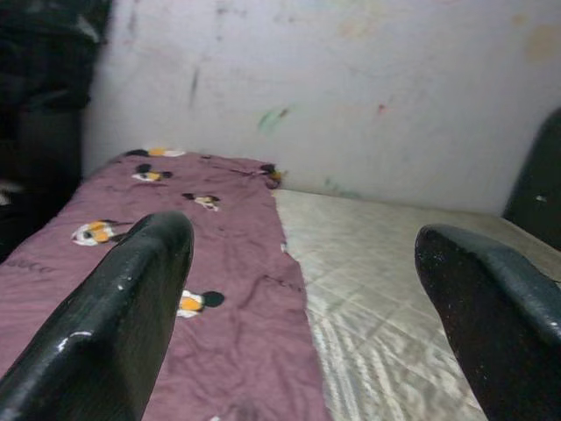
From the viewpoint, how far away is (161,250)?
0.254 ft

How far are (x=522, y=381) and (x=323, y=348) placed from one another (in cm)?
63.2

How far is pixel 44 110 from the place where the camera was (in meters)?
0.922

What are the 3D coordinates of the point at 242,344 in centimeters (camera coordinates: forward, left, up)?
(59.7, 6.8, -22.4)

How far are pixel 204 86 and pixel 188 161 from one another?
0.907 feet

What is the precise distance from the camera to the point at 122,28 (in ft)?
3.853

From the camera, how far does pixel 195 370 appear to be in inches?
20.93

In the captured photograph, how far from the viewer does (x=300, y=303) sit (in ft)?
2.415

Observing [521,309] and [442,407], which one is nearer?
[521,309]

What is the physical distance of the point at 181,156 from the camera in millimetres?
1299

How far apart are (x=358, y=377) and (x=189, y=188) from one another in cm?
77.7

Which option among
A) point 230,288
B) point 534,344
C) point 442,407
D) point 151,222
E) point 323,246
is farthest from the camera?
point 323,246

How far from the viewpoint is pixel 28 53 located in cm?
86.6

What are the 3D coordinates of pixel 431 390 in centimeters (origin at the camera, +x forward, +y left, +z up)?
(60.5, -25.4, -30.7)

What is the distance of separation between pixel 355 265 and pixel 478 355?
909mm

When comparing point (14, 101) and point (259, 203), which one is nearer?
point (14, 101)

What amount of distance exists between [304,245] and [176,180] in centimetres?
48.3

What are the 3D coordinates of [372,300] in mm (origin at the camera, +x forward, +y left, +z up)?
(824, -209, -207)

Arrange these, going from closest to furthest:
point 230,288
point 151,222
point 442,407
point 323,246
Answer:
point 151,222
point 442,407
point 230,288
point 323,246

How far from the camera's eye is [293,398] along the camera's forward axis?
50.2cm

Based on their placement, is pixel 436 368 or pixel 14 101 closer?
pixel 436 368

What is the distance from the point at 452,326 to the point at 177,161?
127.0 cm

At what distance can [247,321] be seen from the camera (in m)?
0.652
